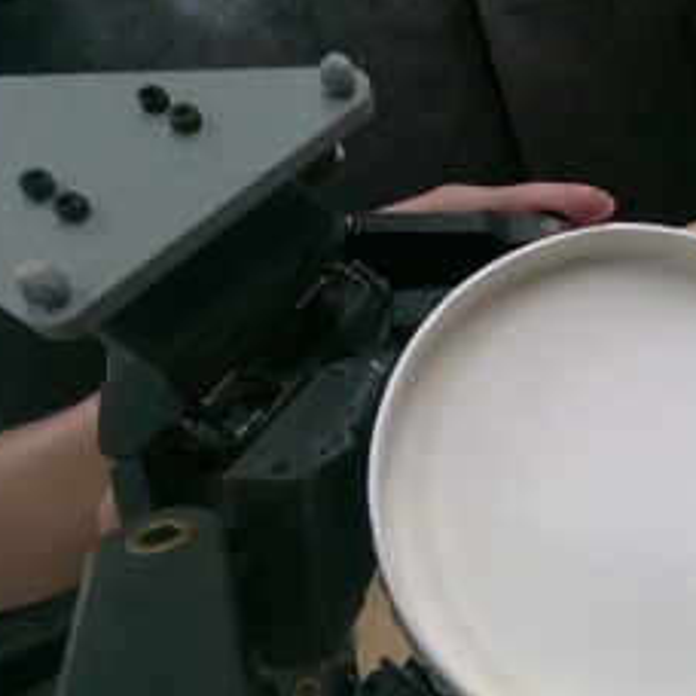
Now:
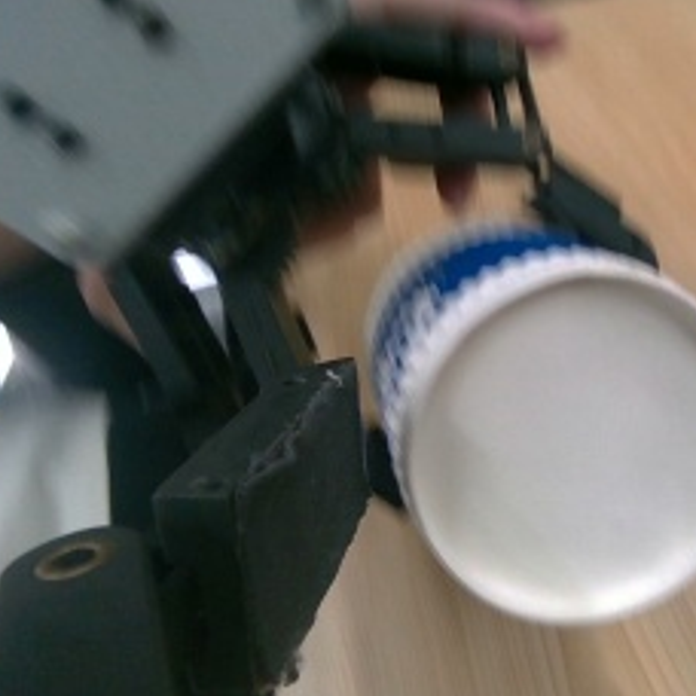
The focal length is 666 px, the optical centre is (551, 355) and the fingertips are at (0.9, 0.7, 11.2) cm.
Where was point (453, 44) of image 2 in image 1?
[496, 219]
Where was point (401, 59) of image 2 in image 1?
[445, 232]
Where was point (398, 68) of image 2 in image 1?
[443, 249]
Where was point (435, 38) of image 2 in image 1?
[478, 215]
